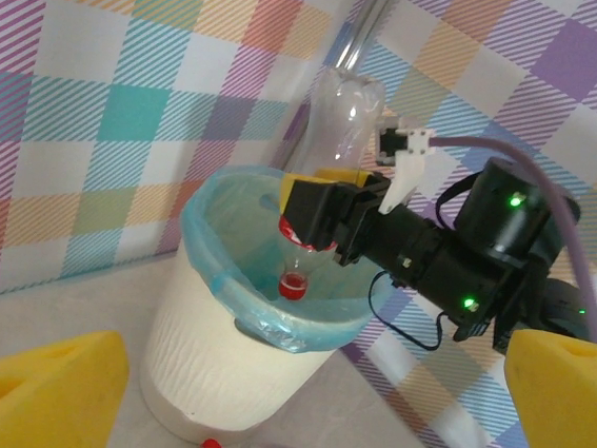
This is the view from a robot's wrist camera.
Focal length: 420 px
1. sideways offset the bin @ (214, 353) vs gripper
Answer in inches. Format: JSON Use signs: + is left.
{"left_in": 4.3}
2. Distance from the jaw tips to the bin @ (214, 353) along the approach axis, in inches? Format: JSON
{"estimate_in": 10.5}
